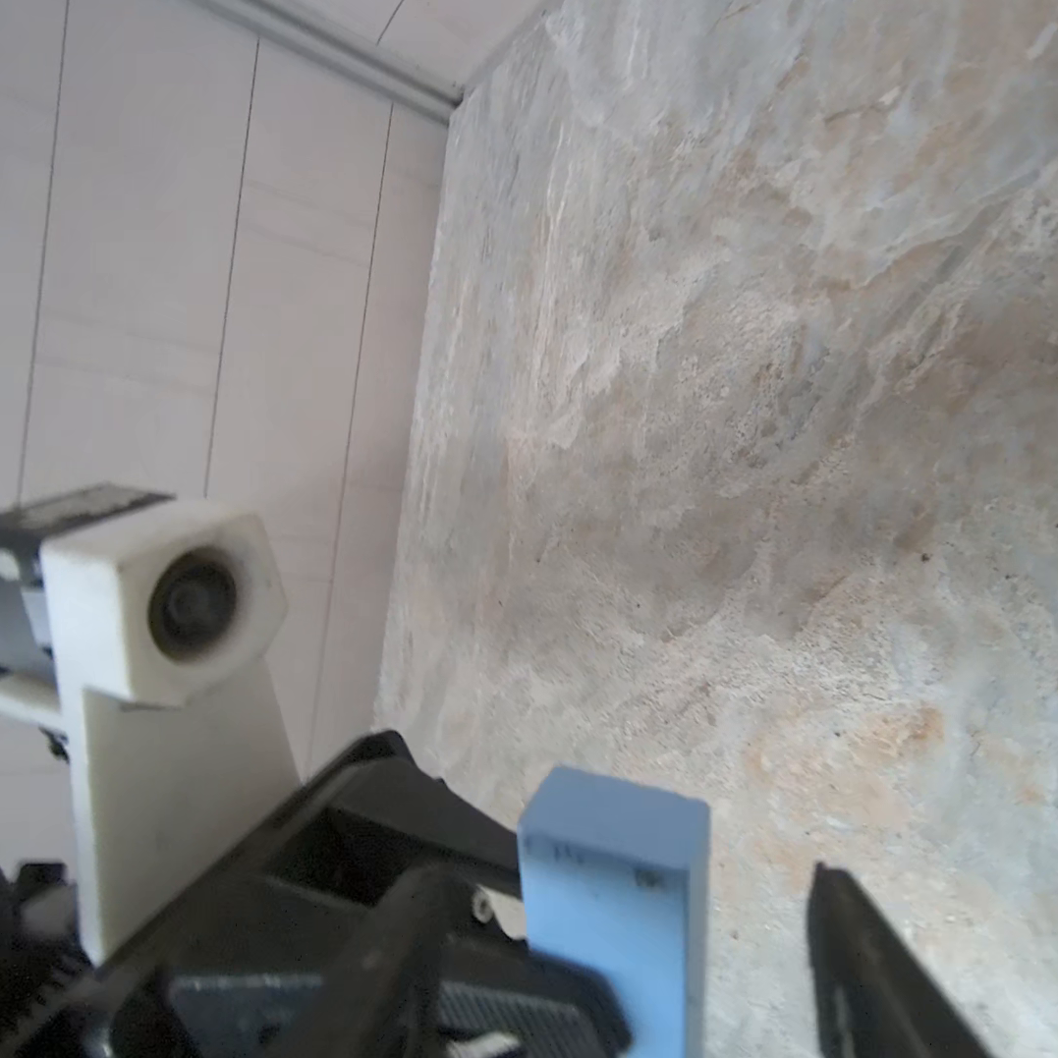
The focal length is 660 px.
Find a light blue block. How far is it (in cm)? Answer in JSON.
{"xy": [615, 839], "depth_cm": 10.4}
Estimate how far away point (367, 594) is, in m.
0.728
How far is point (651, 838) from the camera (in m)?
0.104
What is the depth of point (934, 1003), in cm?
6.7
